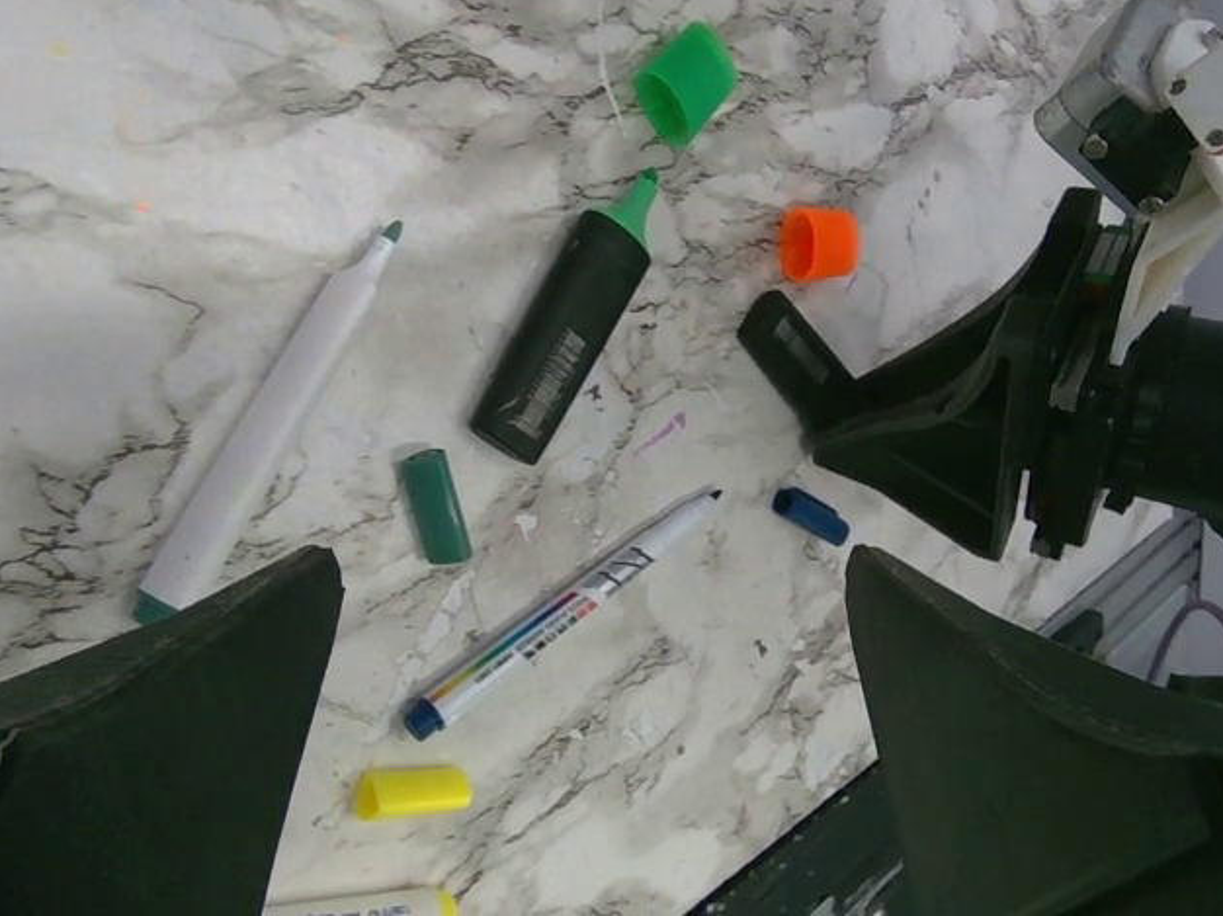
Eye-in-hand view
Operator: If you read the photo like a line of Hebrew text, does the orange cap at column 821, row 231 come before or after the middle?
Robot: Before.
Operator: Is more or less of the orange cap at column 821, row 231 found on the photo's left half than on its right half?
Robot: Less.
